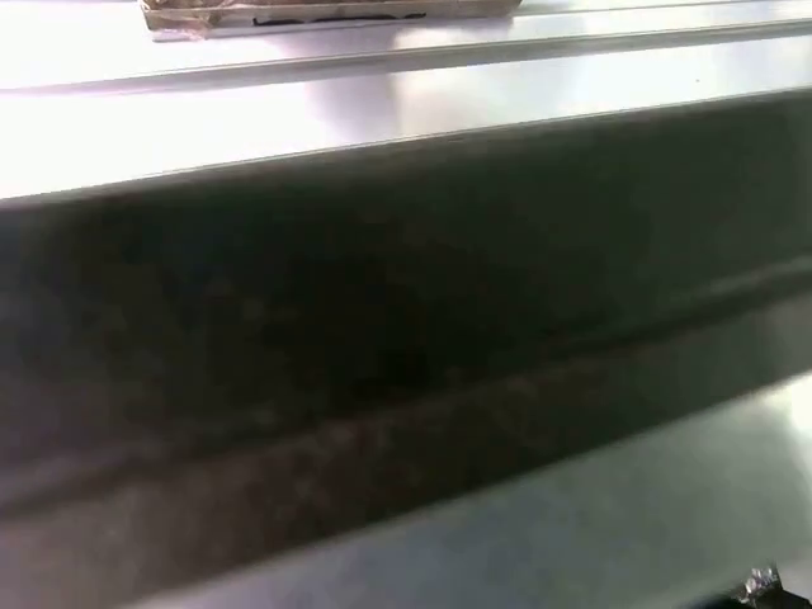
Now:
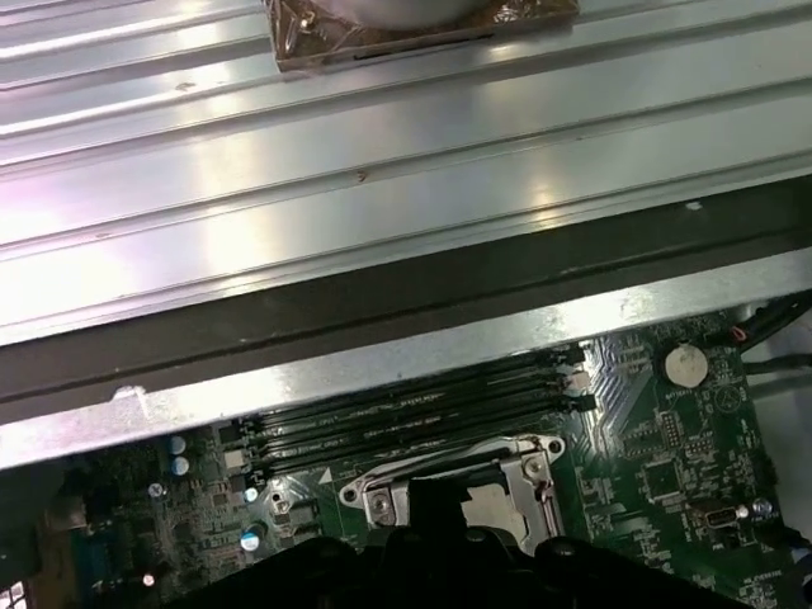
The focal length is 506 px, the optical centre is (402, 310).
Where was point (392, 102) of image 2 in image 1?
[303, 81]
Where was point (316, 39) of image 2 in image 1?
out of view
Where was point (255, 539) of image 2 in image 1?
out of view
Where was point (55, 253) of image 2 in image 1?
out of view
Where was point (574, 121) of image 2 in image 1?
[517, 121]
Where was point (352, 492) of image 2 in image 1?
out of view
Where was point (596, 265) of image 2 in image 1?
moved
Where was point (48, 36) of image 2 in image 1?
out of view
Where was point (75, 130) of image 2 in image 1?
out of view
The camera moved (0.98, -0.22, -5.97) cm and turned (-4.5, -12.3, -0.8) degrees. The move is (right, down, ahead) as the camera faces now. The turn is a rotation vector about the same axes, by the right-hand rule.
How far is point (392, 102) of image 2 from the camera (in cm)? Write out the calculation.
Match in image 1: (303, 81)
Lens distortion: small
With the camera's turn undone = (303, 81) rotated by (4.5, 12.3, 0.8) degrees = (415, 35)
Parallax in y = 35 − 102 = -67 px
Pixels from centre = 35 − 310 = -275 px
Depth = (focal length × move down − pixels from centre × move ahead) ÷ parallax = (506 × (-0.22) − (-275) × (-5.97)) ÷ (-67) = (-111.32 − 1641.75) ÷ (-67) = -1753.07 ÷ (-67) = 26.2 cm
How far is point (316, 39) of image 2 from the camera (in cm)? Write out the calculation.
Match in image 1: out of view, so can't triangulate
Depth ≈ 25.3 cm
